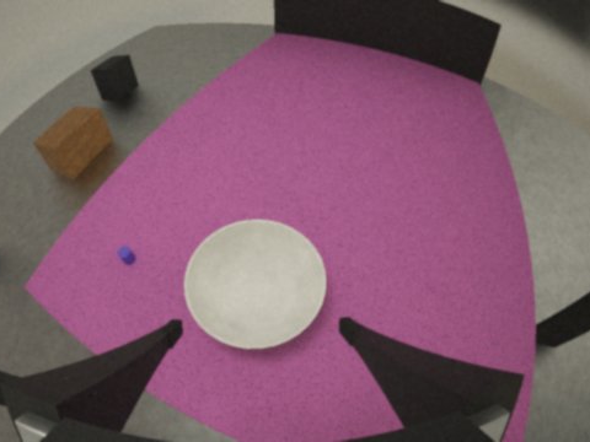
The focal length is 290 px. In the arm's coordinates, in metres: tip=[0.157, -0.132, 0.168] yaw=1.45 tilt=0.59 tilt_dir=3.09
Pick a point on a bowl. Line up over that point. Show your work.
Bowl: pixel (255, 284)
Spot straight below the gripper: (269, 370)
Gap right in the picture: about -0.017 m
Gap up in the picture: about 0.122 m
Picture right, in the arm's axes = (cos(yaw), sin(yaw)) = (cos(1.45), sin(1.45)) = (0.121, 0.993)
Picture up, in the arm's axes = (-sin(yaw), cos(yaw)) = (-0.993, 0.121)
Move = gap right * picture right + gap up * picture up = -0.017 * (0.121, 0.993) + 0.122 * (-0.993, 0.121) = (-0.123, -0.002) m
New position = tip + move = (0.157, -0.132) + (-0.123, -0.002) = (0.034, -0.134) m
Distance to move = sqrt((-0.123)^2 + (-0.002)^2) = 0.123 m
Lined up before the move (within 0.02 m)? 0.123 >= 0.02, so no
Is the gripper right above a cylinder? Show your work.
Cylinder: pixel (127, 255)
Spot straight below the gripper: (269, 370)
Gap right in the picture: about -0.215 m
Gap up in the picture: about 0.160 m
Picture right, in the arm's axes = (cos(yaw), sin(yaw)) = (cos(1.45), sin(1.45)) = (0.121, 0.993)
Picture up, in the arm's axes = (-sin(yaw), cos(yaw)) = (-0.993, 0.121)
Move = gap right * picture right + gap up * picture up = -0.215 * (0.121, 0.993) + 0.160 * (-0.993, 0.121) = (-0.185, -0.194) m
New position = tip + move = (0.157, -0.132) + (-0.185, -0.194) = (-0.028, -0.326) m
Distance to move = sqrt((-0.185)^2 + (-0.194)^2) = 0.268 m
Lined up (within 0.02 m)? 0.268 >= 0.02, so no
